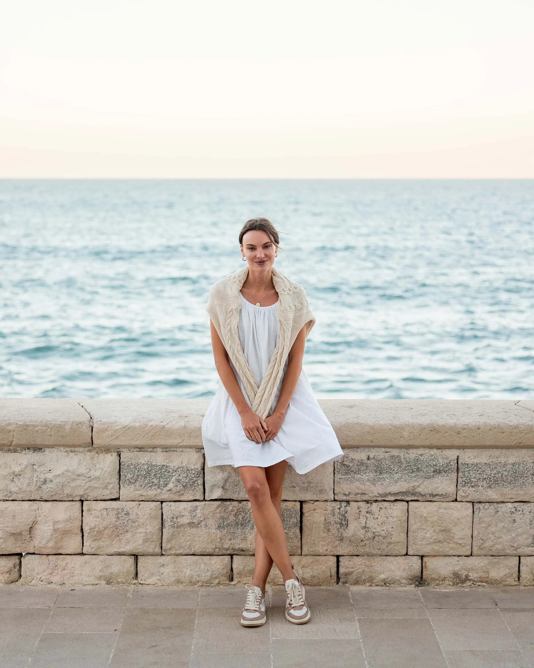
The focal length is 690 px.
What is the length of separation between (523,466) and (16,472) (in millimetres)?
2189

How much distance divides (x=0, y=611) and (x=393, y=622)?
159 cm

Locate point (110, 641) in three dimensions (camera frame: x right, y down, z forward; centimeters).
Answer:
(-58, 115, 259)

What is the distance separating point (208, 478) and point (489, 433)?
3.99 ft

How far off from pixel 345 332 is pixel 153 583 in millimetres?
14810

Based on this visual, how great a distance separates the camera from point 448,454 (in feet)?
9.86

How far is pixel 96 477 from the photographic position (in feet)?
9.83

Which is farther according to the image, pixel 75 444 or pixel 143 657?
pixel 75 444

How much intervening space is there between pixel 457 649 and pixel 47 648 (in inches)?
59.1

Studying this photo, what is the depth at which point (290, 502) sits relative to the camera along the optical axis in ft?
10.00

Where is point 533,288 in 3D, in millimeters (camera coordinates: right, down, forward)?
(8559, -1453, 22297)

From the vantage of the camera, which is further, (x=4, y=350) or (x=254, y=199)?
(x=254, y=199)

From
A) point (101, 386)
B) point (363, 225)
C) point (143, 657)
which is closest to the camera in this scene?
point (143, 657)

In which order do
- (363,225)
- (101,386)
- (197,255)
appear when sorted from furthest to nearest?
(363,225)
(197,255)
(101,386)

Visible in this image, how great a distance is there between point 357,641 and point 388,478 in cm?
70

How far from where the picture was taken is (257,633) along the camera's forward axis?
105 inches

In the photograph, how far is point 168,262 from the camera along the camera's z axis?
96.3 ft

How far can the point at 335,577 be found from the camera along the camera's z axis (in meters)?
3.07

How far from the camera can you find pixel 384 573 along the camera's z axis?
3.07m

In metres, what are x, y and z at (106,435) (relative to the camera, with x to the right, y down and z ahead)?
(-0.68, 0.43, 2.95)

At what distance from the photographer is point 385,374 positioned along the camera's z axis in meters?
14.1

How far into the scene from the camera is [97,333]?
56.9 feet
